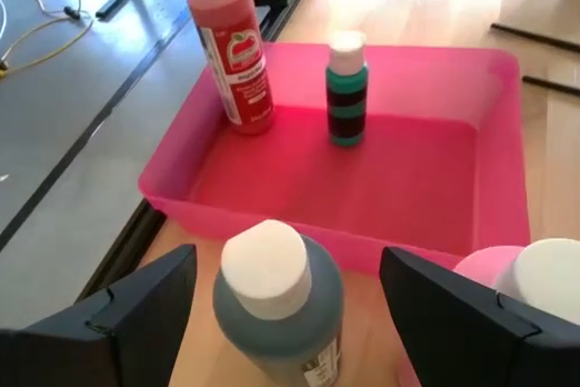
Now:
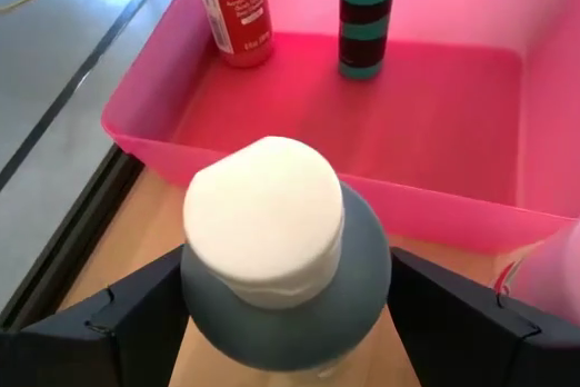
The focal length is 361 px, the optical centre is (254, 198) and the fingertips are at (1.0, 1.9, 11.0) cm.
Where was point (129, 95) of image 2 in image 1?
[158, 163]
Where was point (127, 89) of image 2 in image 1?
[157, 159]
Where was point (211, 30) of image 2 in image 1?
[224, 107]
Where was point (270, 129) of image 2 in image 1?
[273, 189]
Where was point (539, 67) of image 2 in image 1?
[487, 136]
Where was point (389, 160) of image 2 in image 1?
[370, 216]
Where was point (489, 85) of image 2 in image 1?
[450, 150]
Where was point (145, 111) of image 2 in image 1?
[170, 176]
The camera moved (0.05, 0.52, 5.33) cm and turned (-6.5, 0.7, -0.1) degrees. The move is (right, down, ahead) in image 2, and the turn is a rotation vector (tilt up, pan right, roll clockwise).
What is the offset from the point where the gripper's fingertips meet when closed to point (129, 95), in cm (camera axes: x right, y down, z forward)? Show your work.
Same point in image 1: (158, 163)
Lens distortion: small
Without the rotation = (158, 163) rotated by (6.5, -0.7, 0.1) degrees = (152, 121)
Shift in y = 121 − 95 = 26 px
Pixels from centre = 121 − 198 = -77 px
Depth = (focal length × move down − pixels from centre × move ahead) ÷ shift = (361 × 0.52 − (-77) × 5.33) ÷ 26 = (187.72 − (-410.41)) ÷ 26 = 598.13 ÷ 26 = 23.0 cm
Right of the camera = (x − centre x) × depth ÷ focal length = (129 − 254) × 23.0 ÷ 361 = -8.0 cm
Down from the camera = (y − centre y) × depth ÷ focal length = (95 − 198) × 23.0 ÷ 361 = -6.6 cm
Offset = (right, down, depth) − fingertips = (-8.0, -6.6, 23.0) − (1.0, 1.9, 11.0) = (-9.0, -8.5, 12.0) cm
Between the fingers? no
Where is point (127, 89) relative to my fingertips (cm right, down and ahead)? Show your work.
Same point in image 1: (157, 159)
Lens distortion: small
Without the rotation = (157, 159) rotated by (6.5, -0.7, 0.1) degrees = (150, 116)
Shift in y = 116 − 89 = 27 px
Pixels from centre = 116 − 198 = -82 px
Depth = (focal length × move down − pixels from centre × move ahead) ÷ shift = (361 × 0.52 − (-82) × 5.33) ÷ 27 = (187.72 − (-437.06)) ÷ 27 = 624.78 ÷ 27 = 23.1 cm
Right of the camera = (x − centre x) × depth ÷ focal length = (127 − 254) × 23.1 ÷ 361 = -8.1 cm
Down from the camera = (y − centre y) × depth ÷ focal length = (89 − 198) × 23.1 ÷ 361 = -7.0 cm
Offset = (right, down, depth) − fingertips = (-8.1, -7.0, 23.1) − (1.0, 1.9, 11.0) = (-9.1, -8.9, 12.1) cm
Between the fingers? no
